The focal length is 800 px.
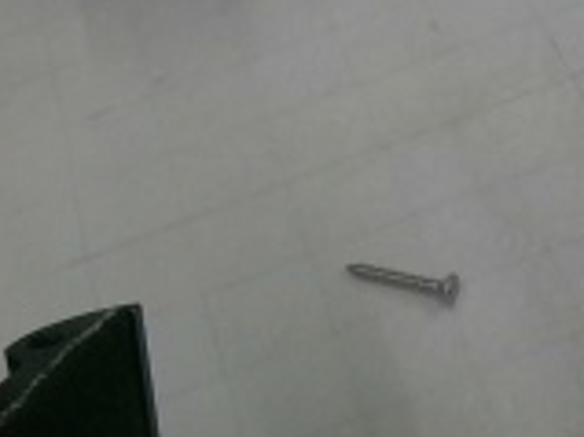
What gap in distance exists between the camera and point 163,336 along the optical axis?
0.587ft

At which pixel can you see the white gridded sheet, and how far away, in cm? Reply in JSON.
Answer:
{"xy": [552, 413], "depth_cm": 14.5}

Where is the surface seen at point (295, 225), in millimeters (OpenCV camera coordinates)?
(1, 2, 183)

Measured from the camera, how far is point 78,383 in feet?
0.269

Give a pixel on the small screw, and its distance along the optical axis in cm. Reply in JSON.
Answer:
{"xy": [405, 284], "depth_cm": 16.8}

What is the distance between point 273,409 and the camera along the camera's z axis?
0.533ft

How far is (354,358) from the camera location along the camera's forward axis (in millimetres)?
163

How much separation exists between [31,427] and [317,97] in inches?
5.44

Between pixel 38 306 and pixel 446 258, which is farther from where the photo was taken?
pixel 38 306

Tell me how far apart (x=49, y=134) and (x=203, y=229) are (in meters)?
0.054

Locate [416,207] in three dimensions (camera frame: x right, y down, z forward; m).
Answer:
(0.028, -0.003, 0.177)

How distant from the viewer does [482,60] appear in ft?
0.632

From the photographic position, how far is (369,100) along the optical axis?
0.196 meters

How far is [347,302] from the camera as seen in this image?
17.0 centimetres

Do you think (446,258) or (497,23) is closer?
(446,258)

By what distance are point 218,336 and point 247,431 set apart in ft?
0.075

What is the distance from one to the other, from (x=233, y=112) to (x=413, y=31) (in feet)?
0.160

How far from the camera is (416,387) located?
0.156m
